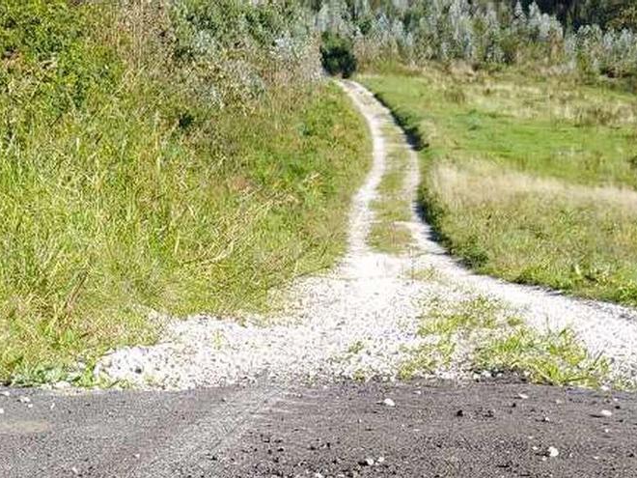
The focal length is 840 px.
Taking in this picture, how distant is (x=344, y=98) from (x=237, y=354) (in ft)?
134

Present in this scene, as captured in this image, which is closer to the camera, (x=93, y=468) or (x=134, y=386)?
(x=93, y=468)

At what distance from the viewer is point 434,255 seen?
16.3 metres

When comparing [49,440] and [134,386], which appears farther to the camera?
[134,386]

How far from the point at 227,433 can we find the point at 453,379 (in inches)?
82.5

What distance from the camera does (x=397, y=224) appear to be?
19.6 m

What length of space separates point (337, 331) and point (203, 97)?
921cm

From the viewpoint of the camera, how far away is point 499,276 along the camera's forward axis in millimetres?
13610

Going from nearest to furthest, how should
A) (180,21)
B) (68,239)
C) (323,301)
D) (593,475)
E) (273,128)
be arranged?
1. (593,475)
2. (68,239)
3. (323,301)
4. (180,21)
5. (273,128)

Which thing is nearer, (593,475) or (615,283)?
(593,475)

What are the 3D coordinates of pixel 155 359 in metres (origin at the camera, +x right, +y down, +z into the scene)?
(-1.25, 0.93, 6.47)

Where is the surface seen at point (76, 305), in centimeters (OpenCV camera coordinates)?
(-204, 56, 713)

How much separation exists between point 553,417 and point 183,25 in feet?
43.9

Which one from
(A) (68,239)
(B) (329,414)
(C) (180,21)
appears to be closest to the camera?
(B) (329,414)

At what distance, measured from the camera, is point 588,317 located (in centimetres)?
950

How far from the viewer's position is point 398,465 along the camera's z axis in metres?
4.17

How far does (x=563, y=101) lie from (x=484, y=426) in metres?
48.4

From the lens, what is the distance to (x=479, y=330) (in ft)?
27.0

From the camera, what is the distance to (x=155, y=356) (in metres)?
6.55

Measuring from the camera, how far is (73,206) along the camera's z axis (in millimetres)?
8415

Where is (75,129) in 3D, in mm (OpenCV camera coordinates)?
(-2849, -1281, 9903)

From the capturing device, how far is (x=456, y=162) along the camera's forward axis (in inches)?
1119

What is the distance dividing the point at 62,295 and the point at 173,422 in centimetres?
267
